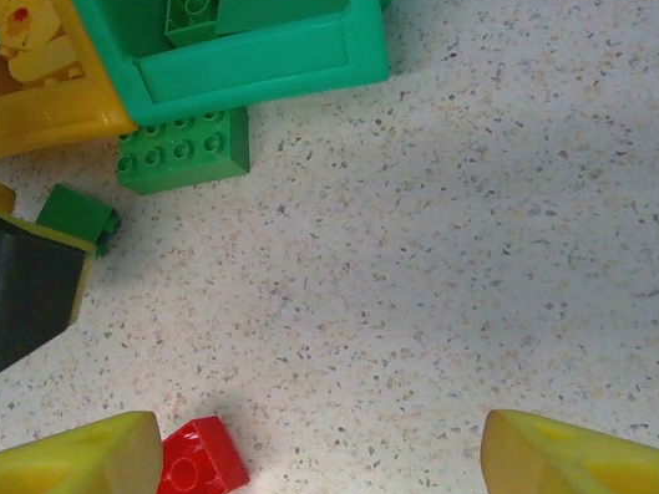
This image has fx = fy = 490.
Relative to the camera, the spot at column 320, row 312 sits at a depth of 21.1 cm.
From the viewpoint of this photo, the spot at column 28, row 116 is 23.4 cm away.
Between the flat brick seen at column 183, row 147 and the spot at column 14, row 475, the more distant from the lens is the flat brick seen at column 183, row 147.
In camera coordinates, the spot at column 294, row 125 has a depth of 23.5 cm.
